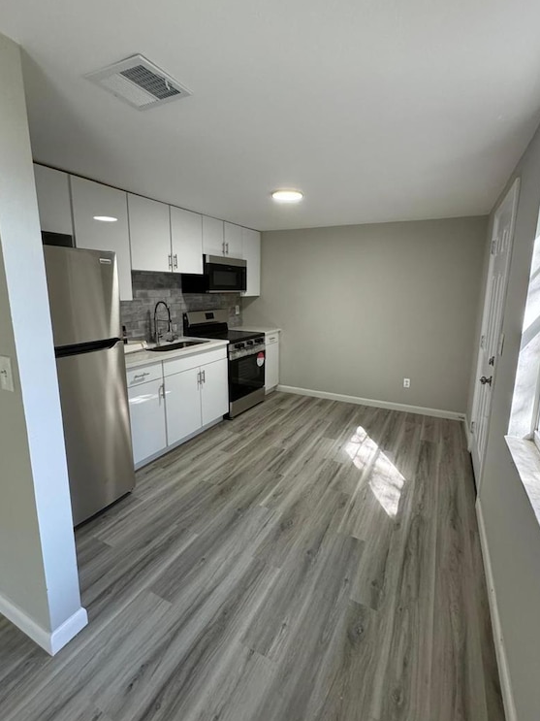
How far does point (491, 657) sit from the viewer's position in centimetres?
147

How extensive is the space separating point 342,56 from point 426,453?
310 cm

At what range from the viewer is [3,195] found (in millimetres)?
1153

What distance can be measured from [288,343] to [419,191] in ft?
8.67

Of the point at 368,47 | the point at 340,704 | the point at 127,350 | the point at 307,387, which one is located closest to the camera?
the point at 368,47

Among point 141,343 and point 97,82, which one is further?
point 141,343

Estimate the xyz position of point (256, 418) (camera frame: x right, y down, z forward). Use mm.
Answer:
(-154, 682, 4056)

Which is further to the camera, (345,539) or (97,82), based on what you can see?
(345,539)

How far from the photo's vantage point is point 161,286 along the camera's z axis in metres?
3.70

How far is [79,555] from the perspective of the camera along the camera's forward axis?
207 centimetres

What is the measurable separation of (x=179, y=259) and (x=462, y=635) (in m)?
3.46

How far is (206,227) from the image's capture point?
3748 millimetres

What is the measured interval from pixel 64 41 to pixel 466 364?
418 centimetres

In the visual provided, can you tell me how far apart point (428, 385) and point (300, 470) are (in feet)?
6.94

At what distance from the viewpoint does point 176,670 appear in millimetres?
1449

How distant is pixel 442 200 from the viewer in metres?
2.96

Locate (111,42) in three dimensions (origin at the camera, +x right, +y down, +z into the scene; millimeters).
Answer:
(-530, -1073, 1110)

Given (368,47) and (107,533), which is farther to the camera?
(107,533)

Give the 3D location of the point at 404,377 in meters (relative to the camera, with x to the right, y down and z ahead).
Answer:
(1.70, 0.21, 4.20)

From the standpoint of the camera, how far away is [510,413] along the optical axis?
5.55ft

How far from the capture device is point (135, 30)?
3.47ft

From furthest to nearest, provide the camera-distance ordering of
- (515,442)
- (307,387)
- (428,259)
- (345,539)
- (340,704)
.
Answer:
(307,387) > (428,259) > (345,539) > (515,442) > (340,704)

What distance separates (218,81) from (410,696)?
2507 mm
